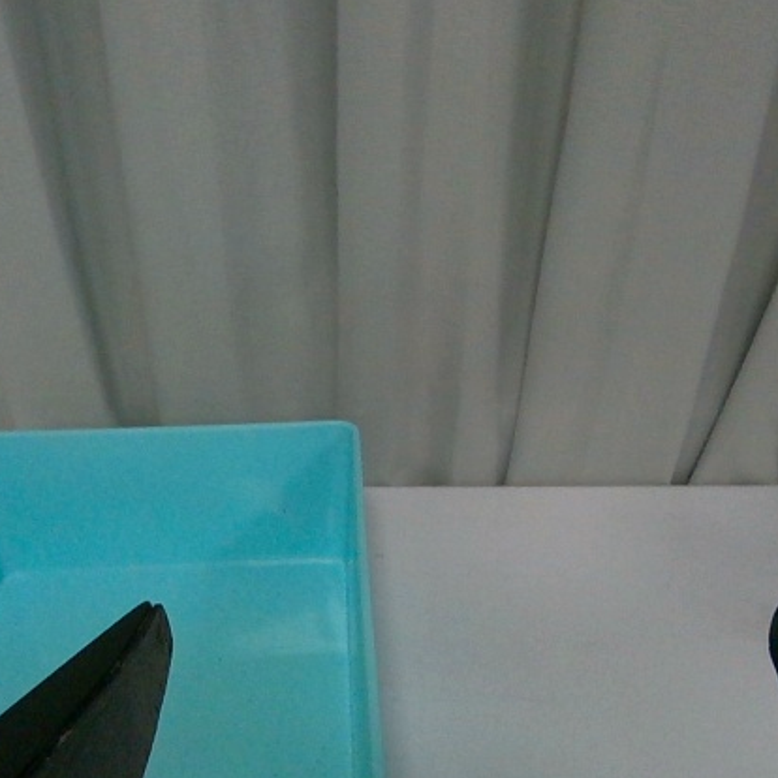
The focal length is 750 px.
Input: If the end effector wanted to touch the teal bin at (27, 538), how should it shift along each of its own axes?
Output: 23.8 cm left; 21.3 cm down; 30.2 cm forward
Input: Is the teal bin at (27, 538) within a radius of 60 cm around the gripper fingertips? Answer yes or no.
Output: Yes
